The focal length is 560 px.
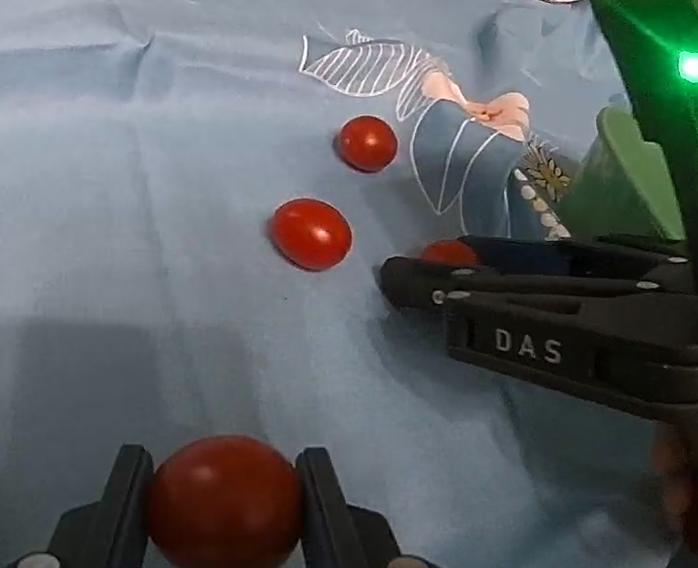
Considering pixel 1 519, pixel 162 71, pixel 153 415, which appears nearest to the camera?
pixel 1 519

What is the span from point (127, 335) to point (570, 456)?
6.77 inches

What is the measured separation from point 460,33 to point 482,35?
2.3 centimetres

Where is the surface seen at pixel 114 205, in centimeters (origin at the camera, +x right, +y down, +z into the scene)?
(-8.5, -3.0, 19.3)

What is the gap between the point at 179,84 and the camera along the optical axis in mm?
237

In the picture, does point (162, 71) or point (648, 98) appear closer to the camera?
point (648, 98)

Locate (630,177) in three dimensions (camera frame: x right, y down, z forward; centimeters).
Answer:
(13.1, -4.9, 23.1)

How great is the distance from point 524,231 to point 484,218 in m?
0.022

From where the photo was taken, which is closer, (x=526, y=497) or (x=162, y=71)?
(x=526, y=497)

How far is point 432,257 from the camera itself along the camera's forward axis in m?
0.231

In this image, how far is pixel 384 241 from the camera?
9.74 inches

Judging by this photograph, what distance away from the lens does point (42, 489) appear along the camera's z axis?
0.121m

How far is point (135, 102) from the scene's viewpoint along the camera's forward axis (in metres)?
0.226

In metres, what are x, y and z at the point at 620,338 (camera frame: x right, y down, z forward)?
(0.062, 0.011, 0.116)

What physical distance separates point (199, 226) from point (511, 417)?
14.2 centimetres

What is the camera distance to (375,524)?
92 millimetres

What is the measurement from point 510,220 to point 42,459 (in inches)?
9.18

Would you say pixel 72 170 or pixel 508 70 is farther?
pixel 508 70

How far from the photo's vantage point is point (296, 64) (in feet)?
0.886

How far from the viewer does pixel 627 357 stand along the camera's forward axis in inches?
4.58

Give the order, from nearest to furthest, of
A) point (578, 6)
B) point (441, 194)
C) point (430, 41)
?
1. point (441, 194)
2. point (430, 41)
3. point (578, 6)

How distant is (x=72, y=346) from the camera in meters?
0.151

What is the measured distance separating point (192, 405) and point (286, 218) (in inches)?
3.13
